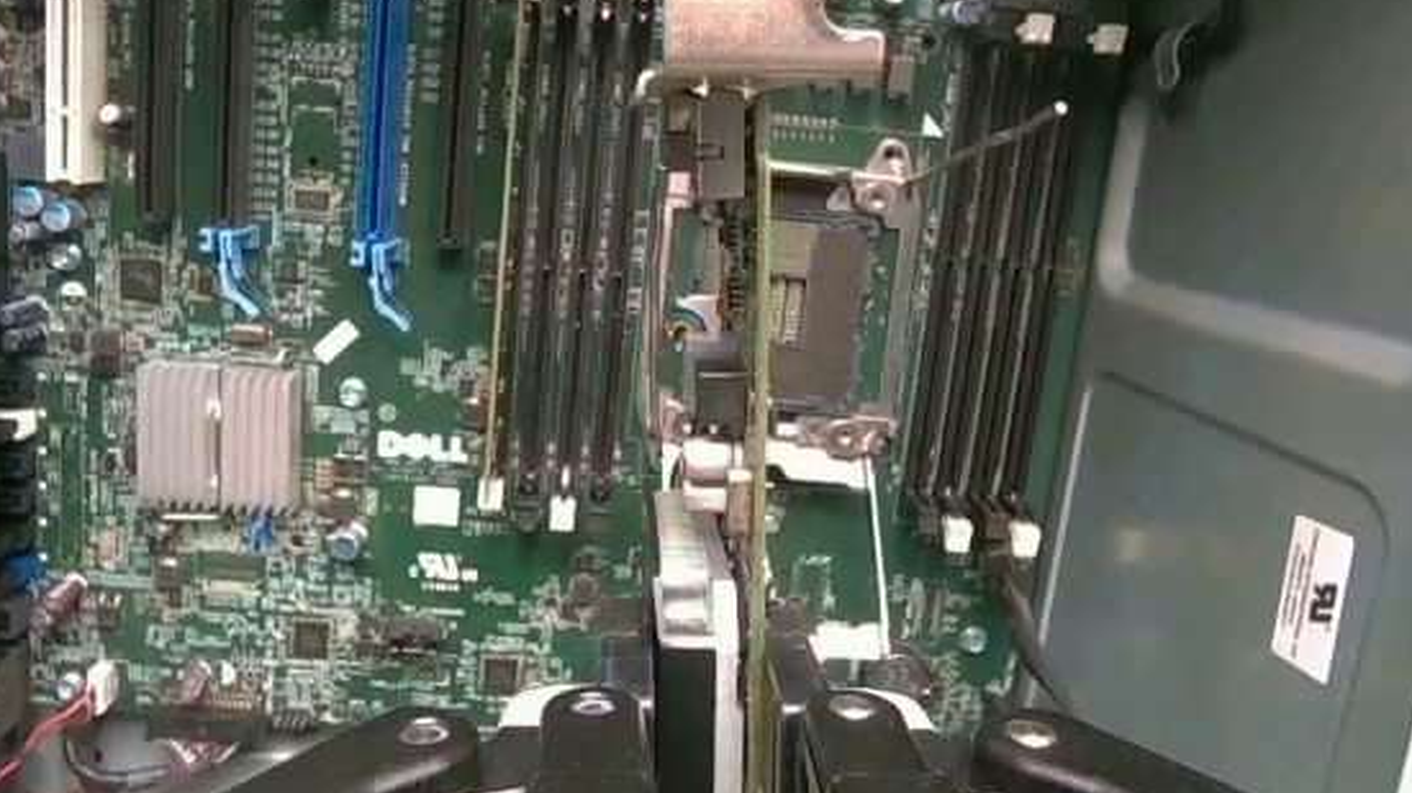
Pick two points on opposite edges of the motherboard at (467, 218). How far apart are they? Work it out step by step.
Actual size ≈ 30.5 cm
Edges: (16, 216), (1094, 222)
Size in the image = √((1094 − 16)² + (222 − 216)²) = 1078 px
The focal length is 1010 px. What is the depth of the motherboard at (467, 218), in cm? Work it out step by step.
Depth = focal length × actual size ÷ size in the image = 1010 × 30.5 ÷ 1078 = 28.6 cm
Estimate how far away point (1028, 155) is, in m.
0.287
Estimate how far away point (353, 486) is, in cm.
29.9
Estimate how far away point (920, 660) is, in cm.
31.0
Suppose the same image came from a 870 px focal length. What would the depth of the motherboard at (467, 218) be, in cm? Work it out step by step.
Depth = focal length × actual size ÷ size in the image = 870 × 30.5 ÷ 1078 = 24.6 cm
